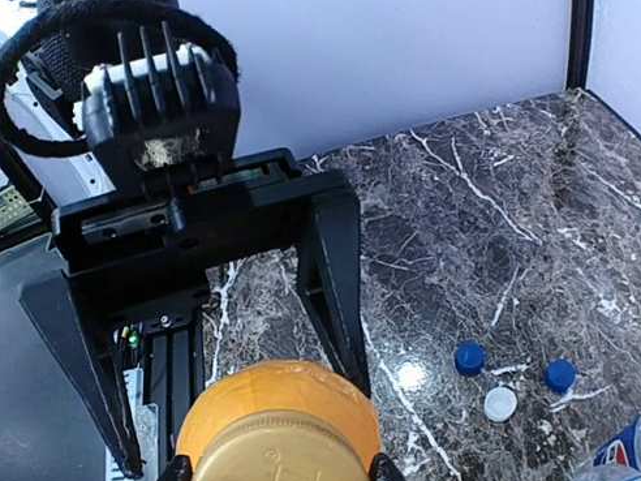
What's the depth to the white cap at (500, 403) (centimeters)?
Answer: About 38 cm.
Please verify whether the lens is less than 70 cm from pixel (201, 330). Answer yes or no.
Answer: Yes.
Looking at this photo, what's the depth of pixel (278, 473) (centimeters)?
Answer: About 8 cm.
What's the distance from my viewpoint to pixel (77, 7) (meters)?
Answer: About 0.08 m.
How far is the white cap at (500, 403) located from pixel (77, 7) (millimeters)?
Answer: About 429 mm.
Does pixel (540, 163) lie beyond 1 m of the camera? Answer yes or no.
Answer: No.
